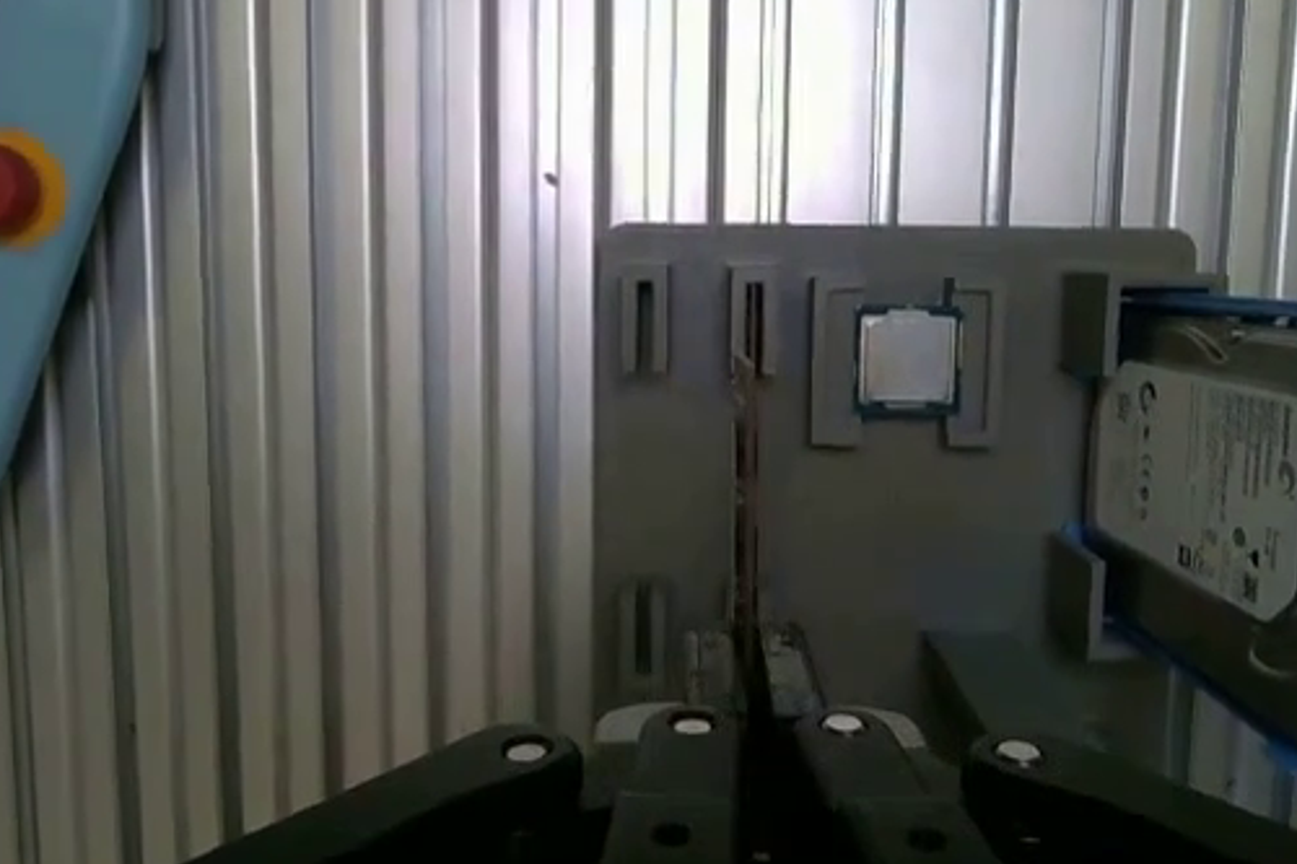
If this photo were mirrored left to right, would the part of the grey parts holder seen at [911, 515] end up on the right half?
no
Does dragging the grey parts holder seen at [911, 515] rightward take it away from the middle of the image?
yes
